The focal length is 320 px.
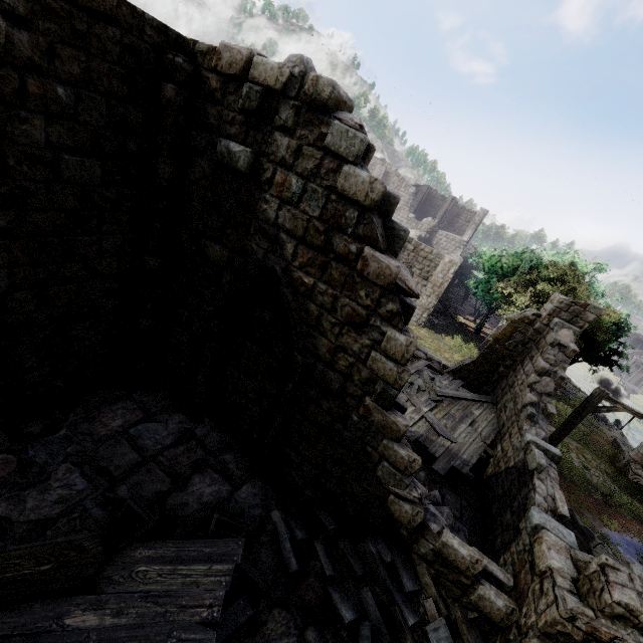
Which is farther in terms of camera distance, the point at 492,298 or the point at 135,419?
the point at 492,298

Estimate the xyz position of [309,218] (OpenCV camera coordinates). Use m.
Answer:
(-0.18, -1.59, 4.95)

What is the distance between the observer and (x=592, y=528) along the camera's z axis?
1192 cm

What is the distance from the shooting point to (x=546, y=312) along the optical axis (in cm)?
1202

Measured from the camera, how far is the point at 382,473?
216 inches

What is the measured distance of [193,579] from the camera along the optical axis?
4297mm

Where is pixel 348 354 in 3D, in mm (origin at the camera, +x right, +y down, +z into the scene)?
(434, 532, 5242)

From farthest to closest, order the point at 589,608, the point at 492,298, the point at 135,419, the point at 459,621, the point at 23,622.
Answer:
the point at 492,298 → the point at 135,419 → the point at 459,621 → the point at 589,608 → the point at 23,622

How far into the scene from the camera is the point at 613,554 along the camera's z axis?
11.2m

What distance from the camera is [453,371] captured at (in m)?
14.1

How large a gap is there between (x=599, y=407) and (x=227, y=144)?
14.0 m

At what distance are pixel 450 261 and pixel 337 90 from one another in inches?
861

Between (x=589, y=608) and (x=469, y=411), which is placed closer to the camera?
(x=589, y=608)

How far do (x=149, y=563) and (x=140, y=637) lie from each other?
96 centimetres

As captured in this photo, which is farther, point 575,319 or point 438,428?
point 575,319

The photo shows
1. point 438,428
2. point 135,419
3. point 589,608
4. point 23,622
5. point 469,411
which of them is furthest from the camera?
point 469,411

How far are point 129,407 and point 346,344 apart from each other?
516cm

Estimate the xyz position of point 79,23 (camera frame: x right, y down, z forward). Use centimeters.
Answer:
(-296, -365, 394)

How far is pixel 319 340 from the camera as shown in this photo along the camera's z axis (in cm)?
539

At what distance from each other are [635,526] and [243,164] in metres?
19.8

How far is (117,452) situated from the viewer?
6.13 m

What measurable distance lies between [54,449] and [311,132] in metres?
6.95

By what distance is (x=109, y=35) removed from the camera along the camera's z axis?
4.25m
